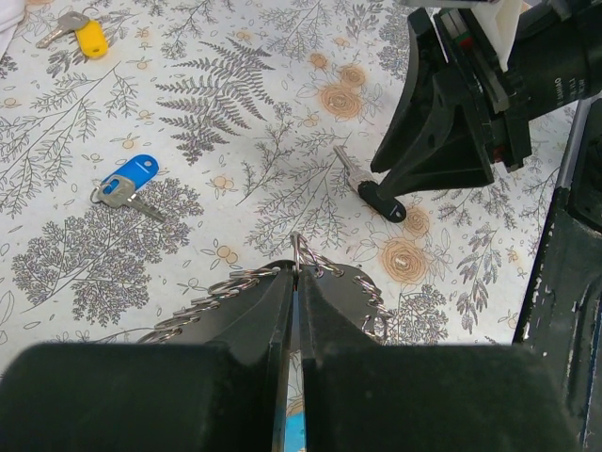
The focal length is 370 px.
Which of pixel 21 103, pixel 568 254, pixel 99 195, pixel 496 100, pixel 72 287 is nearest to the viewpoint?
pixel 496 100

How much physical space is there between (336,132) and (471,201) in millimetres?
144

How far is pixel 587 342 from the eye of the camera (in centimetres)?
30.4

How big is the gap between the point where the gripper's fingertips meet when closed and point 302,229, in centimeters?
14.5

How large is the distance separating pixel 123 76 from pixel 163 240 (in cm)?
16.2

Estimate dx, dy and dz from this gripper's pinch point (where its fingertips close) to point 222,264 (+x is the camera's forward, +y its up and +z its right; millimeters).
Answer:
(118, -6, -55)

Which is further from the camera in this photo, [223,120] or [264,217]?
[223,120]

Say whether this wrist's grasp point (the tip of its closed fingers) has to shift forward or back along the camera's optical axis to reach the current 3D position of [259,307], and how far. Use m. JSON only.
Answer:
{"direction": "back", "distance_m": 0.047}

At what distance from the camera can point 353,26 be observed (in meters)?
0.415

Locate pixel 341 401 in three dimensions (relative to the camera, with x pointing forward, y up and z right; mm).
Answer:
(32, -15, 3)

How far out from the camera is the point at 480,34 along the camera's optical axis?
177 millimetres

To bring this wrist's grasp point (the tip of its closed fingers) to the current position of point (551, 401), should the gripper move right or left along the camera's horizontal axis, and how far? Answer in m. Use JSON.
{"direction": "right", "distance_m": 0.025}

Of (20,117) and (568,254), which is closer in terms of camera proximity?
(20,117)

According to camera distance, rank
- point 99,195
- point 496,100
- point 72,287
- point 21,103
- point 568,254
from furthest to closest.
point 568,254 → point 21,103 → point 99,195 → point 72,287 → point 496,100

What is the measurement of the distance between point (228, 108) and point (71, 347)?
1.051ft

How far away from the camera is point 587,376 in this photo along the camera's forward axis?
0.290m

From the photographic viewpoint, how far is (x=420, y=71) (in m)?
0.217

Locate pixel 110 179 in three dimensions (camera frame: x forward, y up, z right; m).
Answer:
(0.270, 0.038, -0.143)

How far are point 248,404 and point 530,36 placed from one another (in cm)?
22.0

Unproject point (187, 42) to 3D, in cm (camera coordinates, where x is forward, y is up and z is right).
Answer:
(35.1, 18.2, -11.2)

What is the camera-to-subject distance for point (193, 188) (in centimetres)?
28.7

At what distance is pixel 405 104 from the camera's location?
24.1cm

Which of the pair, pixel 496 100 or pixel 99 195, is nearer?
pixel 496 100

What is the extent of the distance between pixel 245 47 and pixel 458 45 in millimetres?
246

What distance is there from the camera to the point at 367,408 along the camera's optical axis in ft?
0.101

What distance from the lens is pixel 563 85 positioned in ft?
0.611

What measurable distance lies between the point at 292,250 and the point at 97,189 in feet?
0.497
